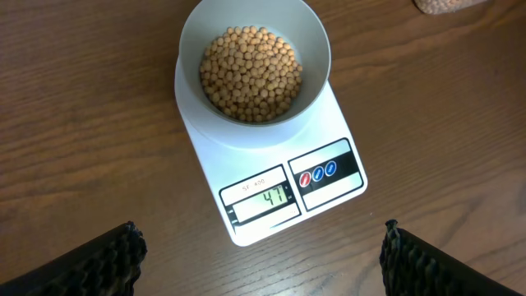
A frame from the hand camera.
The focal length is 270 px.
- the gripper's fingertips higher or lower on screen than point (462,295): higher
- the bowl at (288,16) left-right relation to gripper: right
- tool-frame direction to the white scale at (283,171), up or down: down
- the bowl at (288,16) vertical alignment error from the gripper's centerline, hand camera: up by 7 centimetres
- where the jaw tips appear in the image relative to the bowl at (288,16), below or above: below
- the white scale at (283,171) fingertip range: 17 centimetres
